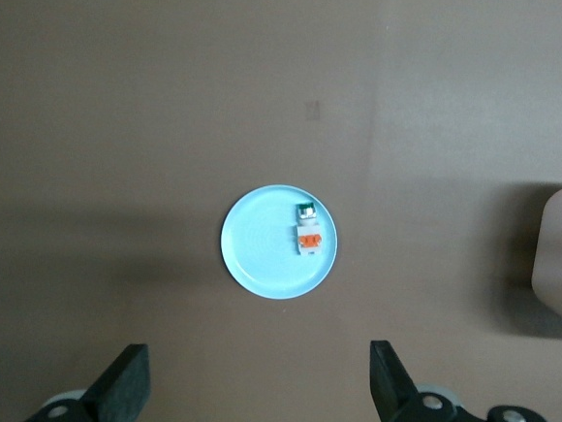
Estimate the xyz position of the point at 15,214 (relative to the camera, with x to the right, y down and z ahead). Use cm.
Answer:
(-44.0, 0.6, 62.2)

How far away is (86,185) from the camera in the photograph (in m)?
0.612

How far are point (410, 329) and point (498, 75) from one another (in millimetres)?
427

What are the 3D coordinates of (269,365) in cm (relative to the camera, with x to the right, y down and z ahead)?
(-1.9, 26.4, 64.2)

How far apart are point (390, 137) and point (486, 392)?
1.529 ft

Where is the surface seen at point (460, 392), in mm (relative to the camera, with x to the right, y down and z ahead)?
(308, 311, 637)

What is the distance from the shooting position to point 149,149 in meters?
0.600

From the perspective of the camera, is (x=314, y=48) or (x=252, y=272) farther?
(x=252, y=272)

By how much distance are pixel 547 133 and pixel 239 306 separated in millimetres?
563

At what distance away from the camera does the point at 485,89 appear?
22.43 inches

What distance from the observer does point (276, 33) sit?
57.0 centimetres

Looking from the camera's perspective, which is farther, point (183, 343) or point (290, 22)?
point (183, 343)

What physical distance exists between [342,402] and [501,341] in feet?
0.942

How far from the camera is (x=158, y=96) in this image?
1.931ft

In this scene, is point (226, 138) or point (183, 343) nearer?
point (226, 138)

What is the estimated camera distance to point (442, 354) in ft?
2.064

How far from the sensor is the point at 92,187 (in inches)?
24.09

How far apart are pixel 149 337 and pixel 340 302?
1.084 feet

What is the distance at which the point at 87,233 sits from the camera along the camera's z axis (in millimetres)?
622

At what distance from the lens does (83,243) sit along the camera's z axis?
62.5 centimetres

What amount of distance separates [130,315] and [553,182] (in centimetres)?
72.5
